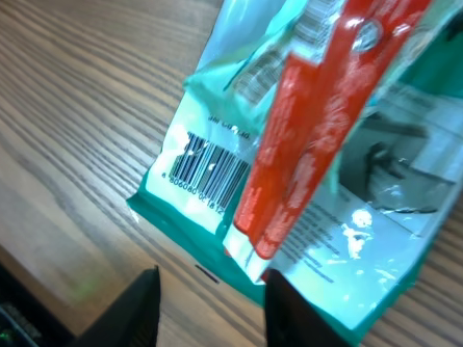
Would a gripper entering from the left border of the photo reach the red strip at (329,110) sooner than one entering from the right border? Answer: no
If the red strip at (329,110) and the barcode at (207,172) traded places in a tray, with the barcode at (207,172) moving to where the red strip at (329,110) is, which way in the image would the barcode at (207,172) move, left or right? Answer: right
